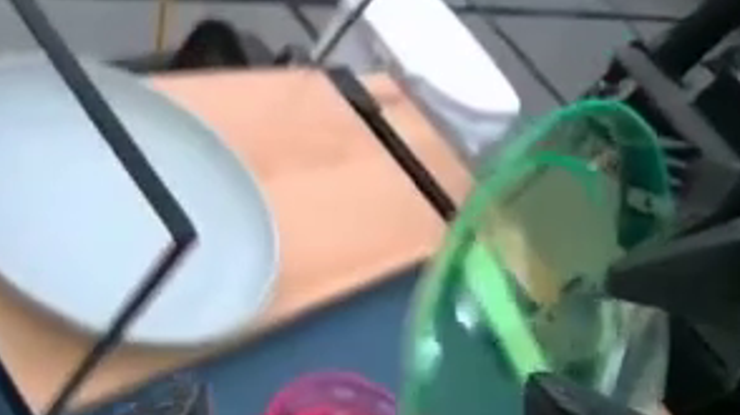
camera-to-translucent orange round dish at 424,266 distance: No translucent orange round dish in view
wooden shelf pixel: 320,232
